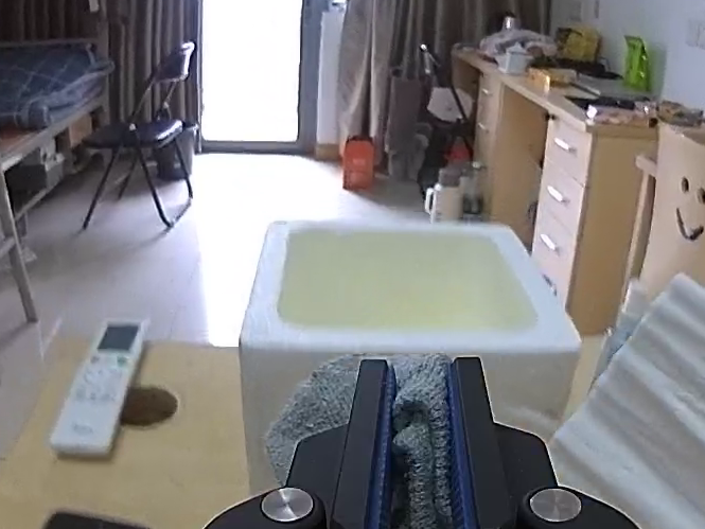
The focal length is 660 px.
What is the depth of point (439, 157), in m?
3.267
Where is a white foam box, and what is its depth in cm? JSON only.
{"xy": [333, 286], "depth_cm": 46.4}
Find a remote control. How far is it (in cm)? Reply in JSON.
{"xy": [85, 430], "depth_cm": 42.1}
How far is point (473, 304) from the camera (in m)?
0.477
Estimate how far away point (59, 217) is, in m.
2.658
